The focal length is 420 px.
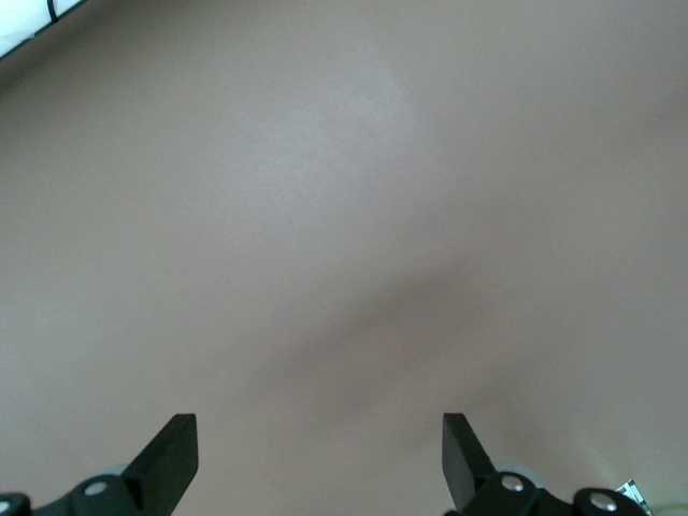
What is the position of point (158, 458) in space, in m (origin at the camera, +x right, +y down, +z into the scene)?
(-0.055, 0.057, 0.120)

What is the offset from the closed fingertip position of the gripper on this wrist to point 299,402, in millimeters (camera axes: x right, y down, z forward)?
(-55, 128, 403)

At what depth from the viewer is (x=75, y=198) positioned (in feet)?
1.694

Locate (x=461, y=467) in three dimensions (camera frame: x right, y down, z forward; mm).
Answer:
(33, 60, 121)

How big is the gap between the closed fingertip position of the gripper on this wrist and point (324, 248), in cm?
38.2

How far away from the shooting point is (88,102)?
49.9cm

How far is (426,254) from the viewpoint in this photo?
0.543 m

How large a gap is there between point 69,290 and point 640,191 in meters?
0.751

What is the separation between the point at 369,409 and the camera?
57.2cm

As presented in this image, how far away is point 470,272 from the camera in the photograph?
0.548m

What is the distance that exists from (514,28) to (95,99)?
0.516 meters

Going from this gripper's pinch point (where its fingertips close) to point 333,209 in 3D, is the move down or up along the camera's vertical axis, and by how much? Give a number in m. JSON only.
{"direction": "up", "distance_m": 0.130}

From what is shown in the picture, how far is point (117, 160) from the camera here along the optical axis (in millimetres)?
511

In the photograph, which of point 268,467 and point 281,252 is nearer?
point 281,252

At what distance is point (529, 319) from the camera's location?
22.02 inches

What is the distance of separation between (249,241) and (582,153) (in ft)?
1.440

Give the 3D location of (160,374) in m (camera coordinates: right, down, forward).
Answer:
(-0.250, 0.150, 0.555)

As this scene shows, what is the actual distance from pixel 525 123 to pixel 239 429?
0.552m

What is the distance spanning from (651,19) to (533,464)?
602mm

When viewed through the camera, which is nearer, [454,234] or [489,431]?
[454,234]

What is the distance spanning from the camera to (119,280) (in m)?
0.534

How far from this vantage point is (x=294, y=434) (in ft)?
1.882

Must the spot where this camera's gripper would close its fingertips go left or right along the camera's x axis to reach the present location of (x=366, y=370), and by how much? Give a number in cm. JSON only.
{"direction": "right", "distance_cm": 3.6}

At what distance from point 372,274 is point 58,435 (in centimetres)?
48.0
